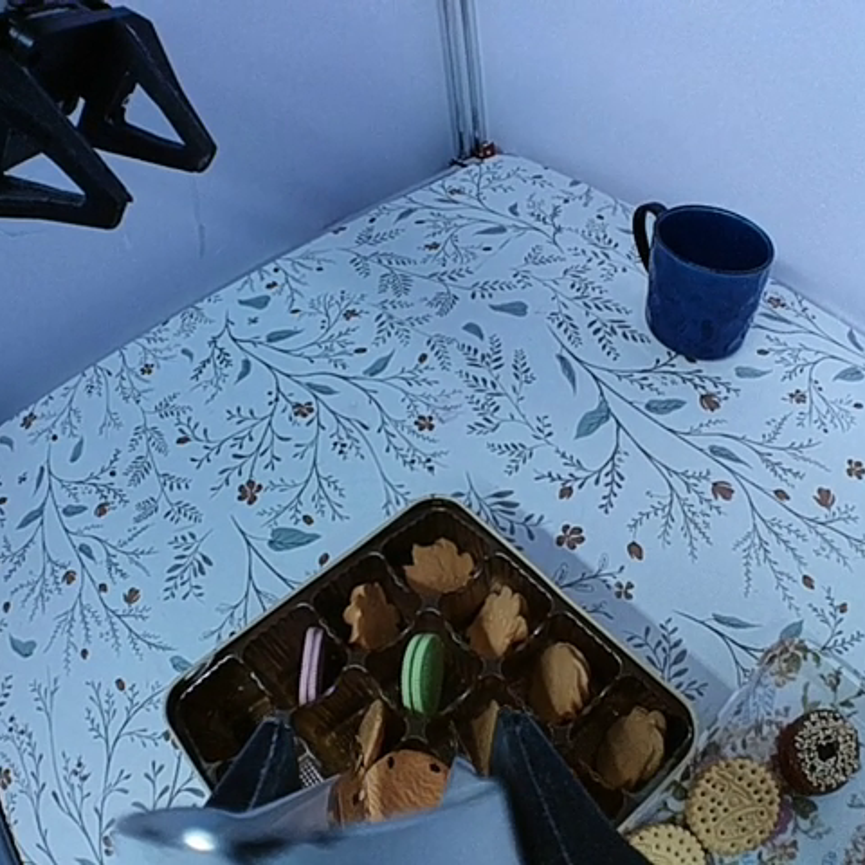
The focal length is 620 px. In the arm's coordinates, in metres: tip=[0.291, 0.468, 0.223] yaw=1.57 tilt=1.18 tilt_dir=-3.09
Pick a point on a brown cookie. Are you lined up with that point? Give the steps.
Brown cookie: at (372, 617)
Where the gripper would land if lowered vertically: (460, 830)
Offset right in the image ≈ -0.034 m
Offset up in the image ≈ 0.103 m
Image right, in the arm's axes = (cos(yaw), sin(yaw)) = (cos(1.57), sin(1.57)) = (0.001, 1.000)
Image up, in the arm's axes = (-sin(yaw), cos(yaw)) = (-1.000, 0.001)
Move = offset right × image right + offset up × image up = -0.034 × (0.001, 1.000) + 0.103 × (-1.000, 0.001) = (-0.103, -0.034) m
New position = tip + move = (0.291, 0.468) + (-0.103, -0.034) = (0.188, 0.434) m
Distance to move = √((-0.103)² + (-0.034)²) = 0.108 m
Lined up (within 0.02 m)? 0.108 ≥ 0.02, so no
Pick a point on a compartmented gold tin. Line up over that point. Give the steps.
Compartmented gold tin: at (218, 701)
Where the gripper would land if lowered vertically: (460, 830)
Offset right in the image ≈ -0.110 m
Offset up in the image ≈ 0.060 m
Image right, in the arm's axes = (cos(yaw), sin(yaw)) = (cos(1.57), sin(1.57)) = (0.001, 1.000)
Image up, in the arm's axes = (-sin(yaw), cos(yaw)) = (-1.000, 0.001)
Move = offset right × image right + offset up × image up = -0.110 × (0.001, 1.000) + 0.060 × (-1.000, 0.001) = (-0.060, -0.110) m
New position = tip + move = (0.291, 0.468) + (-0.060, -0.110) = (0.231, 0.358) m
Distance to move = √((-0.060)² + (-0.110)²) = 0.125 m
Already lined up (within 0.02 m)? 0.125 ≥ 0.02, so no
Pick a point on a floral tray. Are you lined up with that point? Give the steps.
Floral tray: at (840, 828)
Where the gripper would land if lowered vertically: (460, 830)
Offset right in the image ≈ 0.192 m
Offset up in the image ≈ -0.039 m
Image right, in the arm's axes = (cos(yaw), sin(yaw)) = (cos(1.57), sin(1.57)) = (0.001, 1.000)
Image up, in the arm's axes = (-sin(yaw), cos(yaw)) = (-1.000, 0.001)
Move = offset right × image right + offset up × image up = 0.192 × (0.001, 1.000) + (-0.039) × (-1.000, 0.001) = (0.039, 0.192) m
New position = tip + move = (0.291, 0.468) + (0.039, 0.192) = (0.330, 0.660) m
Distance to move = √(0.039² + 0.192²) = 0.196 m
Lined up (within 0.02 m)? 0.196 ≥ 0.02, so no
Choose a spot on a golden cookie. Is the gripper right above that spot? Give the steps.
Golden cookie: at (736, 801)
Where the gripper would land if lowered vertically: (460, 830)
Offset right in the image ≈ 0.132 m
Offset up in the image ≈ -0.009 m (measured parallel to the ground, though from here the point appears above the landing spot)
Image right, in the arm's axes = (cos(yaw), sin(yaw)) = (cos(1.57), sin(1.57)) = (0.001, 1.000)
Image up, in the arm's axes = (-sin(yaw), cos(yaw)) = (-1.000, 0.001)
Move = offset right × image right + offset up × image up = 0.132 × (0.001, 1.000) + (-0.009) × (-1.000, 0.001) = (0.009, 0.132) m
New position = tip + move = (0.291, 0.468) + (0.009, 0.132) = (0.300, 0.600) m
Distance to move = √(0.009² + 0.132²) = 0.132 m
Lined up (within 0.02 m)? 0.132 ≥ 0.02, so no
